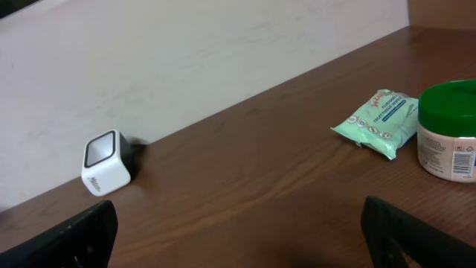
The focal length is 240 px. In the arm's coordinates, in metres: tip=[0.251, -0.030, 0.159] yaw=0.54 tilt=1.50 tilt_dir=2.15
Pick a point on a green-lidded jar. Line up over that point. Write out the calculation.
Green-lidded jar: pixel (447, 105)
Where the gripper would land: below the picture
Gap right in the picture ≈ 0.177 m
Gap up in the picture ≈ 0.145 m
Picture right, in the arm's axes = (cos(yaw), sin(yaw)) = (cos(0.54), sin(0.54)) = (0.858, 0.514)
Picture up, in the arm's axes = (-sin(yaw), cos(yaw)) = (-0.514, 0.858)
Move = gap right × picture right + gap up × picture up = 0.177 × (0.858, 0.514) + 0.145 × (-0.514, 0.858) = (0.077, 0.215) m
New position = tip + move = (0.251, -0.030) + (0.077, 0.215) = (0.328, 0.185) m
Distance to move = √(0.077² + 0.215²) = 0.228 m
Lined up before moving (within 0.02 m)? 0.228 ≥ 0.02, so no
